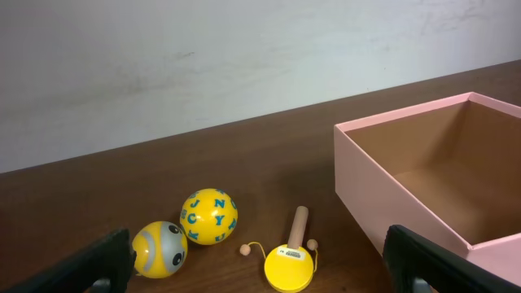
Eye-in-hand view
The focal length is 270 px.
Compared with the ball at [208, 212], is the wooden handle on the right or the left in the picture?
right

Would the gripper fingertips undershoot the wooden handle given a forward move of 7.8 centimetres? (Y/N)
Y.

